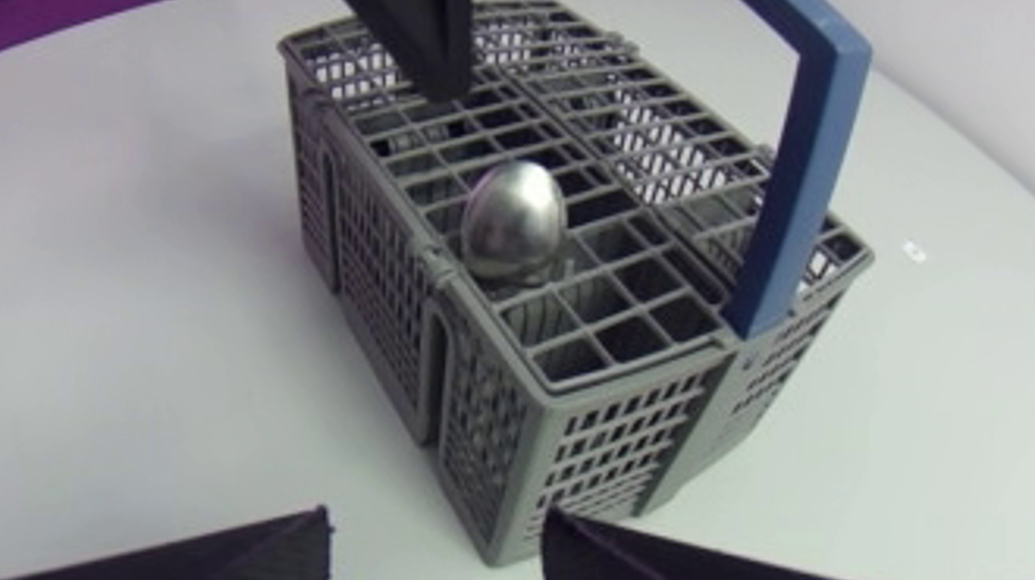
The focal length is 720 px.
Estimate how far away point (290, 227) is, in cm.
39.1
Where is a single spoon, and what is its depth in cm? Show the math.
Position in the image: (512, 214)
Endpoints: (512, 161), (512, 286)
Apparent span = 286 - 161 = 125 px
Physical span ≈ 3.4 cm
Distance from the camera = focal length * physical span / apparent span = 720 * 3.4 / 125 = 19.6 cm
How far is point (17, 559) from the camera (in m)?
0.250
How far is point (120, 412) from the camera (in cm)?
30.3
